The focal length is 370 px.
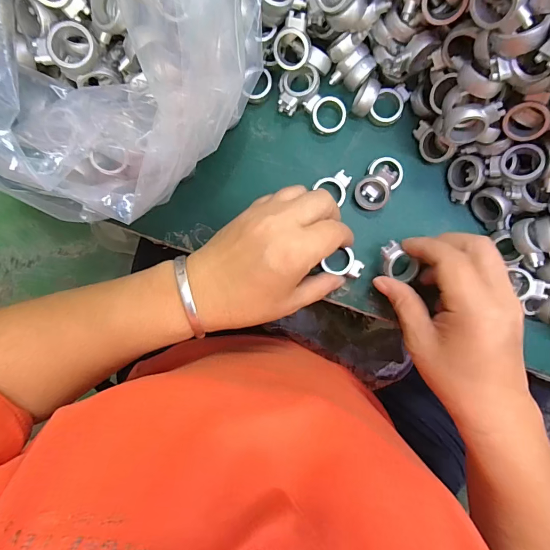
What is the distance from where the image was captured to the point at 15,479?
0.447 feet

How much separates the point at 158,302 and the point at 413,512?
18.5cm

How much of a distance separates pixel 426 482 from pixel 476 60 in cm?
25.2

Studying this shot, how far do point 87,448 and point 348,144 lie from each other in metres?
0.26

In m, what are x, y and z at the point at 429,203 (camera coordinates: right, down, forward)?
(0.122, -0.057, 0.293)

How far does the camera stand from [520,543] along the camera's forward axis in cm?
23.6

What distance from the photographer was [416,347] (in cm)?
24.8

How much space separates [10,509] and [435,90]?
0.31 m

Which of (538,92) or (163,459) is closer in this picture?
(163,459)

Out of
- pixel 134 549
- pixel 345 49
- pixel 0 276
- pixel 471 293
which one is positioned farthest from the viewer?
pixel 0 276

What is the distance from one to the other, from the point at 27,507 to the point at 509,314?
0.25 m

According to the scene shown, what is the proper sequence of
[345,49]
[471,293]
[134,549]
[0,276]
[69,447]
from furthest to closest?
[0,276], [345,49], [471,293], [69,447], [134,549]

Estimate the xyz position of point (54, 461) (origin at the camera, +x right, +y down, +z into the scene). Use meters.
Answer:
(-0.090, 0.076, 0.152)

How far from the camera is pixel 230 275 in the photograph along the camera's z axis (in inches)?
8.94

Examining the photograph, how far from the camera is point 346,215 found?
0.964 ft

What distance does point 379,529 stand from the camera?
18.9 centimetres

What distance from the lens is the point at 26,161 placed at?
0.20 metres

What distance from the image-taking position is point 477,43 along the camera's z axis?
0.21m

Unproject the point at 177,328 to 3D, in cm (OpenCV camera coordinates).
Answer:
(-6.1, 3.3, 23.2)

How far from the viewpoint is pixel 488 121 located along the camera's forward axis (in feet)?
0.76

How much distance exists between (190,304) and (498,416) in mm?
197

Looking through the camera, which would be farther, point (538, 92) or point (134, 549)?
point (538, 92)

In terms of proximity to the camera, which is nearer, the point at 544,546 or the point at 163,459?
the point at 163,459
